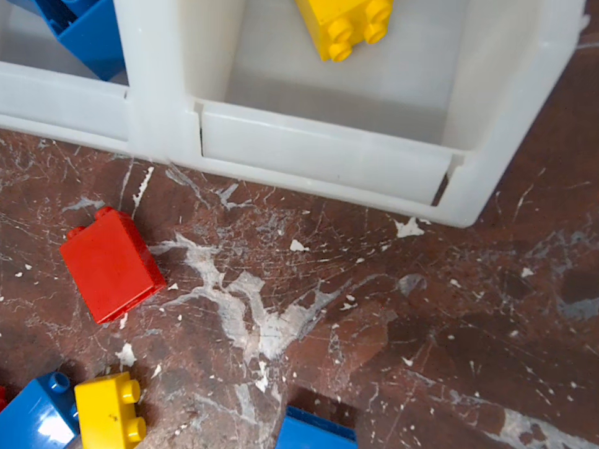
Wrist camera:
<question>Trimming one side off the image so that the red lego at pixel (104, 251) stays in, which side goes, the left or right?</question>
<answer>right</answer>
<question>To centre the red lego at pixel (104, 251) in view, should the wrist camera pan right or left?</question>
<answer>left</answer>
